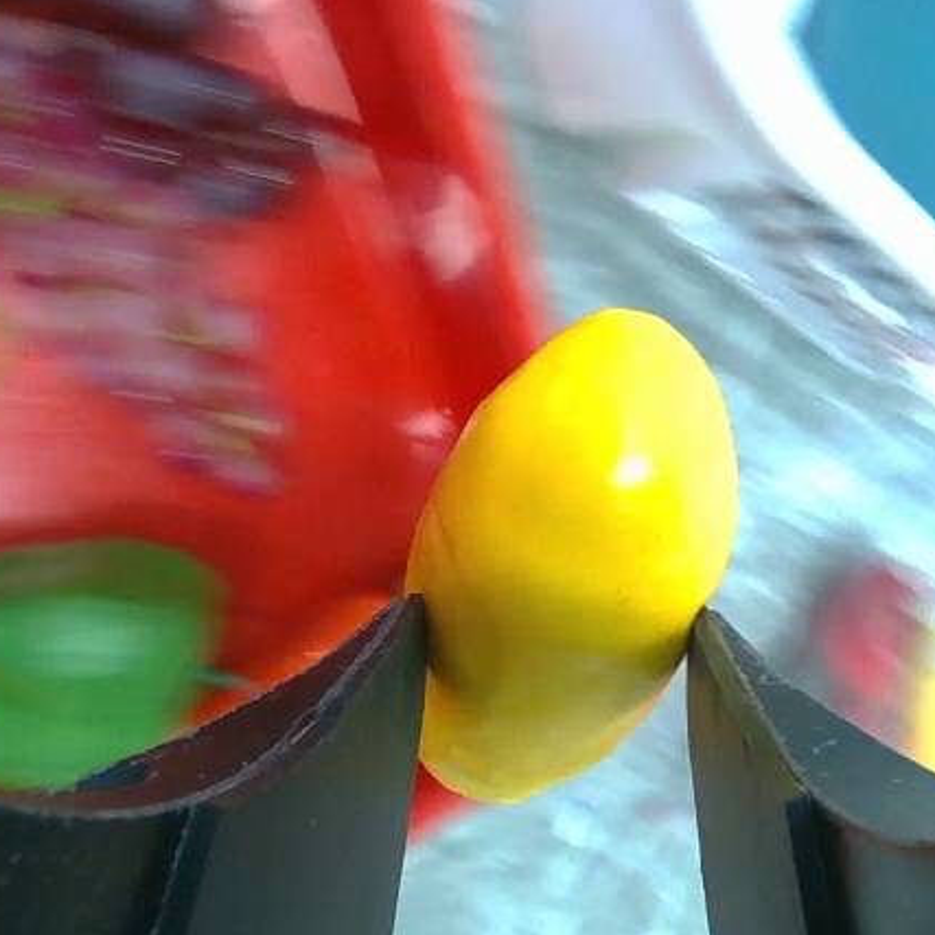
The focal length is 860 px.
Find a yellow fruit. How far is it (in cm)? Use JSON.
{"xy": [579, 522], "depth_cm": 12.0}
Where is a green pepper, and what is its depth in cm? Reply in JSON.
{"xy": [53, 660], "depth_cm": 22.9}
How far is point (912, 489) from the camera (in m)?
0.503
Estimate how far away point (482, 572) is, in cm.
12.7
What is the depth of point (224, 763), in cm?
7.9
